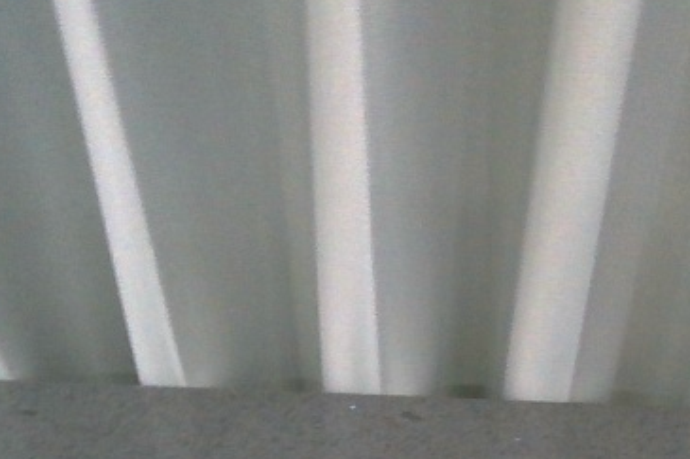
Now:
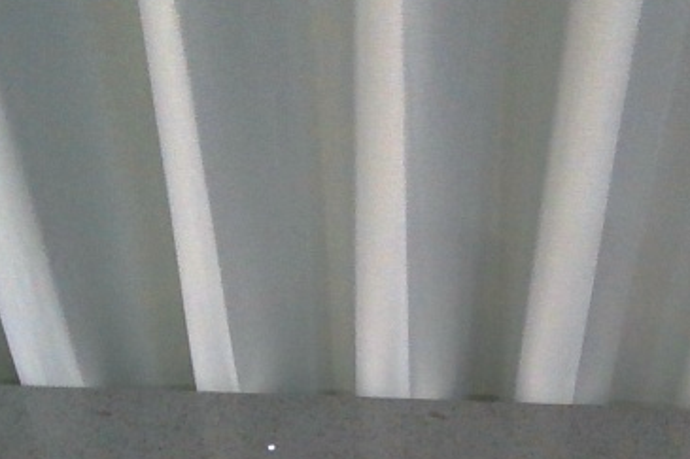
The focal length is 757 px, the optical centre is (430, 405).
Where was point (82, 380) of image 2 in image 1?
[6, 372]
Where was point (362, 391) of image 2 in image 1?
[328, 386]
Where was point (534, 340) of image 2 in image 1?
[524, 331]
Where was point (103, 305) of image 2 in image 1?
[28, 287]
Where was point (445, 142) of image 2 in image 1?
[415, 97]
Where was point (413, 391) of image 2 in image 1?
[385, 387]
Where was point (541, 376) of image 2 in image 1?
[533, 370]
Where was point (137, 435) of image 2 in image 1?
[63, 440]
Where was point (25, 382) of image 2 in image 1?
out of view
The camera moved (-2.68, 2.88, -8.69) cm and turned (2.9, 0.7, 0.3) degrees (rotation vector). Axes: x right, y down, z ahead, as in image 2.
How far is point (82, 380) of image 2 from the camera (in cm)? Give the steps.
Match in image 1: (6, 372)
Lens distortion: small
Without the rotation = (6, 372) rotated by (-2.9, -0.7, -0.3) degrees = (-6, 412)
Disparity in x = -6 - 82 = -88 px
Pixels from centre = -6 - 430 = -436 px
Depth = (focal length · move right - pixels from centre · move ahead) / disparity = (757 · (-2.68) - (-436) · (-8.69)) / (-88) = (-2028.76 - 3788.84) / (-88) = -5817.6 / (-88) = 66.1 cm
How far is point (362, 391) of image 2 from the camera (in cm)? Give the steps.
Match in image 1: (328, 386)
Lens distortion: small
Without the rotation = (328, 386) rotated by (-2.9, -0.7, -0.3) degrees = (319, 425)
Disparity in x = 319 - 362 = -43 px
Pixels from centre = 319 - 430 = -111 px
Depth = (focal length · move right - pixels from centre · move ahead) / disparity = (757 · (-2.68) - (-111) · (-8.69)) / (-43) = (-2028.76 - 964.59) / (-43) = -2993.35 / (-43) = 69.6 cm
